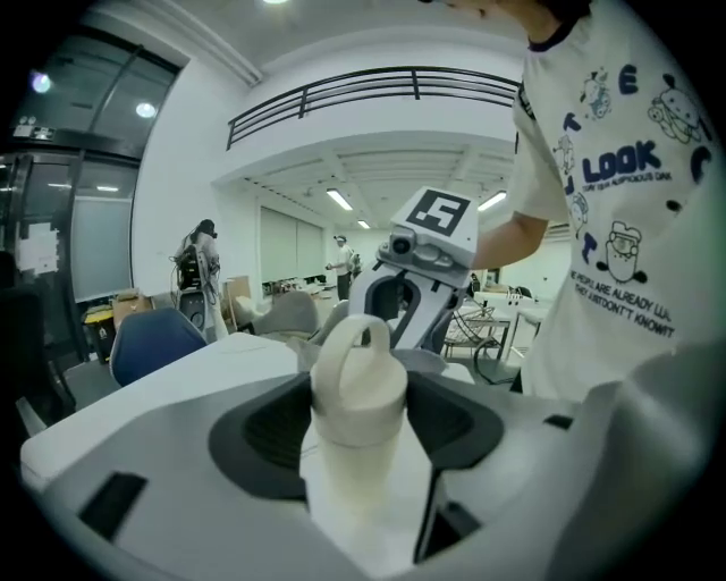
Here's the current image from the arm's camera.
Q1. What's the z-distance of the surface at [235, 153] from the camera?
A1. 178.0 centimeters

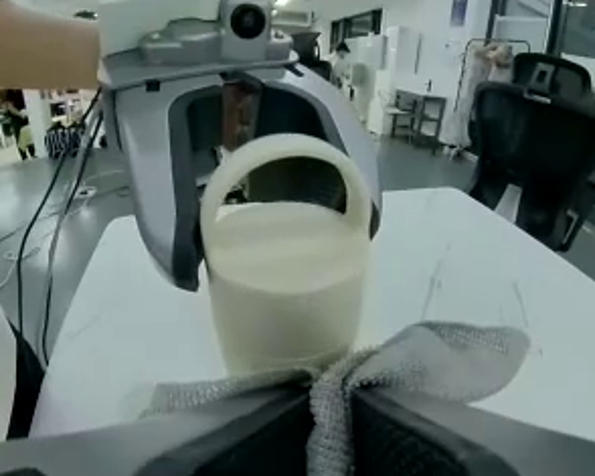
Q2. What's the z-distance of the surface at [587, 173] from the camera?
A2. 81.0 centimeters

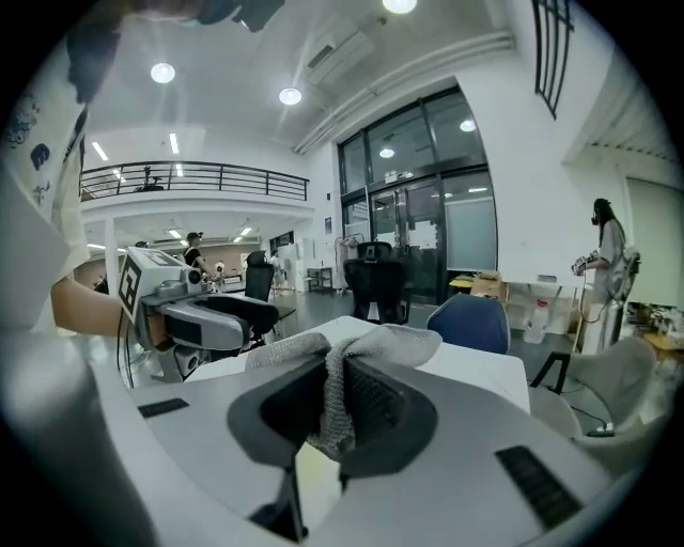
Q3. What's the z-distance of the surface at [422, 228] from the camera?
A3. 284.6 centimeters

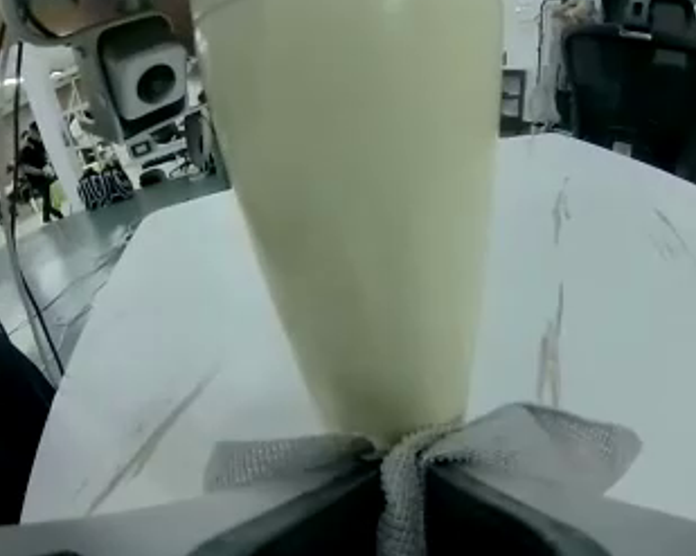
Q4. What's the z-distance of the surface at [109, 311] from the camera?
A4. 26.4 centimeters

